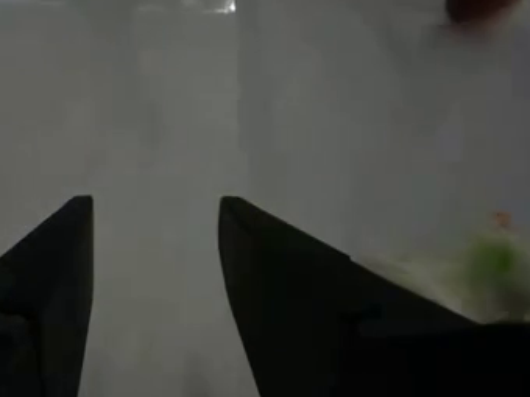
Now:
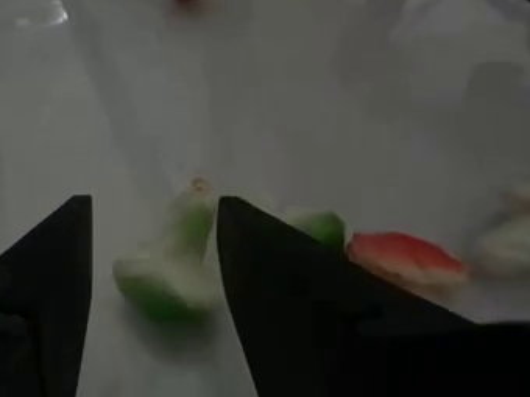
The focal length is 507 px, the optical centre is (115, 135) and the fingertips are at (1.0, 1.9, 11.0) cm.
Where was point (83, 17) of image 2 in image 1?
[307, 15]
